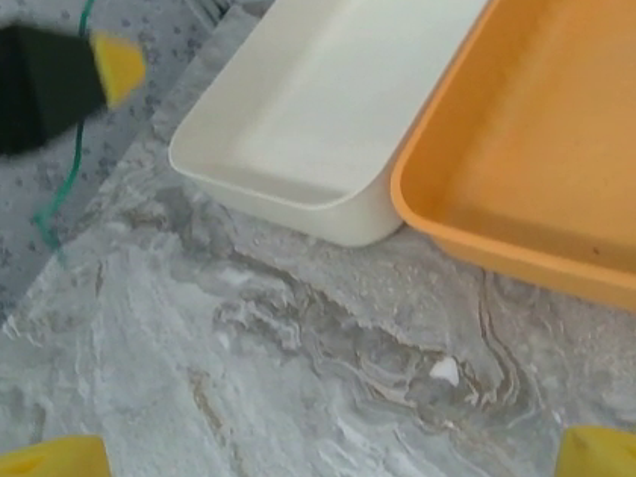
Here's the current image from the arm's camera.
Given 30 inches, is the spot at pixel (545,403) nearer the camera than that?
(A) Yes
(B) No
(A) Yes
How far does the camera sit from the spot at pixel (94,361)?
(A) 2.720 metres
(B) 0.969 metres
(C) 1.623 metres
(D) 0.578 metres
(D) 0.578 metres
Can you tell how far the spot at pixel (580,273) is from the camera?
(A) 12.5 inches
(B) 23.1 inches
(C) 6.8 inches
(A) 12.5 inches
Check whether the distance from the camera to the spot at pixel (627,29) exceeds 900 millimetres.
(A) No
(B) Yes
(A) No
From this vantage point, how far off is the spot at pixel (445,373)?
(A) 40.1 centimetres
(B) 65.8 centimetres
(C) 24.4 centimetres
(A) 40.1 centimetres
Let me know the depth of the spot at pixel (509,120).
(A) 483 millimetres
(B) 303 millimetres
(A) 483 millimetres
